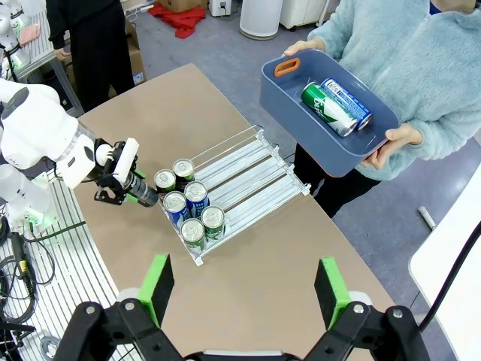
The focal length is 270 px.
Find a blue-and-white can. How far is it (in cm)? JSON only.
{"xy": [196, 191], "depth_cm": 60.3}
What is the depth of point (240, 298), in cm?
63.8
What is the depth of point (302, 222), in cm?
73.4
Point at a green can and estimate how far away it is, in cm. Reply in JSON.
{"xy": [213, 217], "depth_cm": 58.1}
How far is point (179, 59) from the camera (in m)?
2.223
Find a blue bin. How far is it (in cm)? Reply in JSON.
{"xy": [286, 74], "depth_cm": 61.9}
